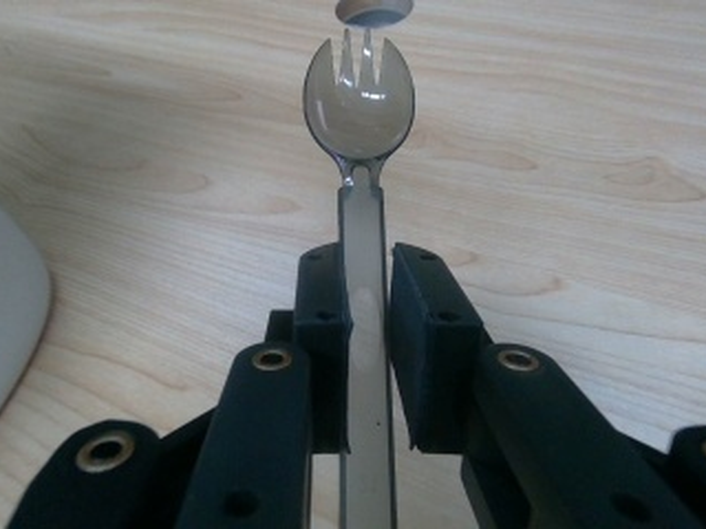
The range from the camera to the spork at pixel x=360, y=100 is 12.3 cm.
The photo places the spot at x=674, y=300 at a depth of 18.6 cm.
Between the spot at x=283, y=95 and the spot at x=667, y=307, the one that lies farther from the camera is the spot at x=283, y=95.
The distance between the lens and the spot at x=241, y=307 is 19.9 cm.
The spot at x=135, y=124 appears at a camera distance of 26.7 cm.
